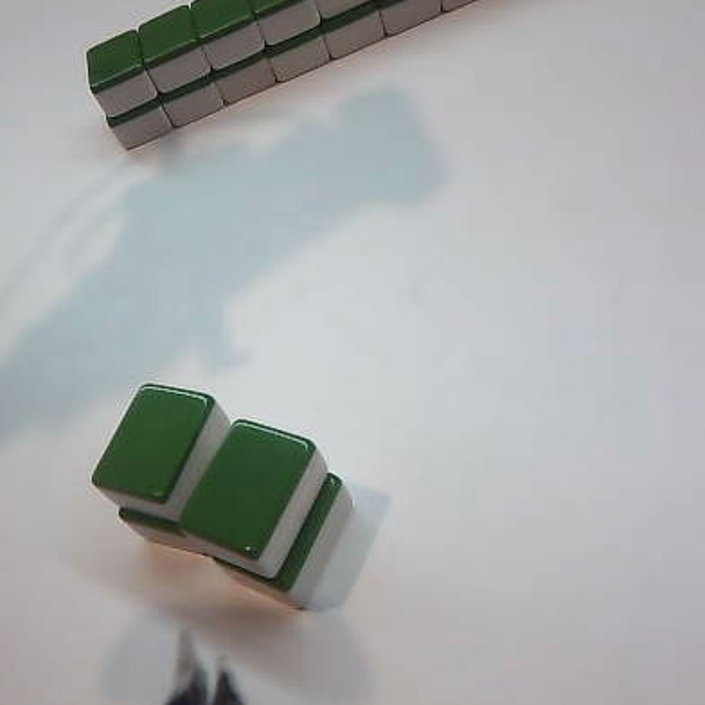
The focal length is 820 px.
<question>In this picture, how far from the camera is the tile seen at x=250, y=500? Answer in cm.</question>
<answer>26.1cm</answer>
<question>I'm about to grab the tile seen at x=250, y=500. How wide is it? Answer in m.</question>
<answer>0.036m</answer>
